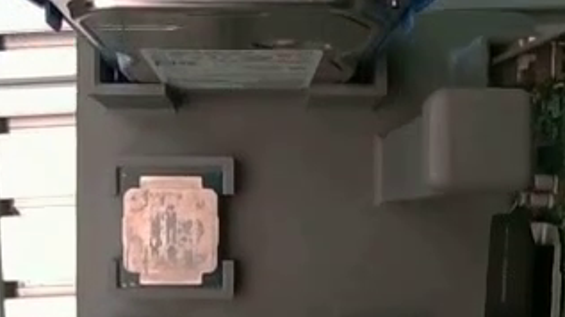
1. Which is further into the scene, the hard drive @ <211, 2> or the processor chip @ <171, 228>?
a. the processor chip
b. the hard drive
a. the processor chip
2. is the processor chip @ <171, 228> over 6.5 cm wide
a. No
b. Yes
a. No
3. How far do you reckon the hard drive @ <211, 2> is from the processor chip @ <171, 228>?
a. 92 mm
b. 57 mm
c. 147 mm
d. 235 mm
c. 147 mm
